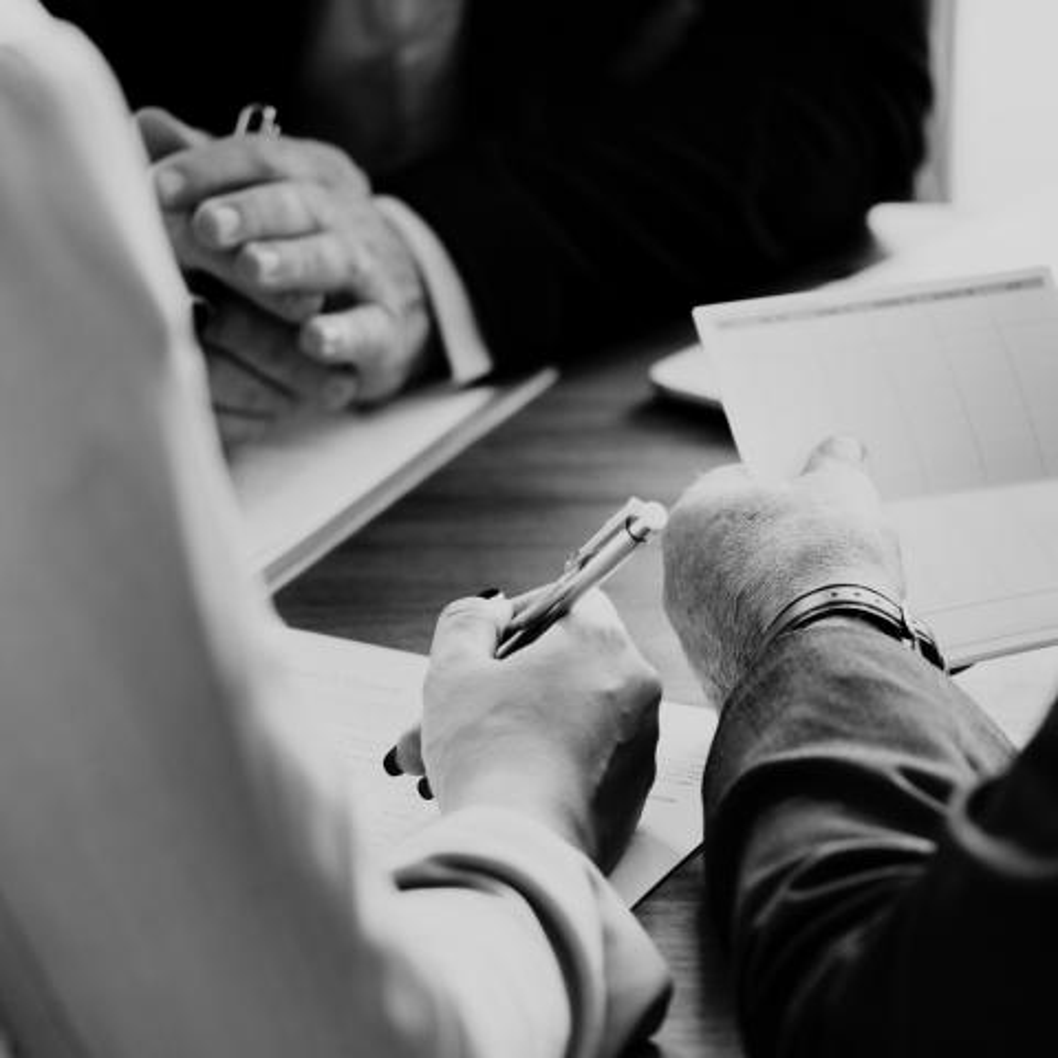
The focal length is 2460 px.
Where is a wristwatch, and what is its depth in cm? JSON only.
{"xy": [860, 611], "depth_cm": 99.5}
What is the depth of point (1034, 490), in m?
1.217
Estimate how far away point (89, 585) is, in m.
0.732
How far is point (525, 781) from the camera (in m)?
0.959
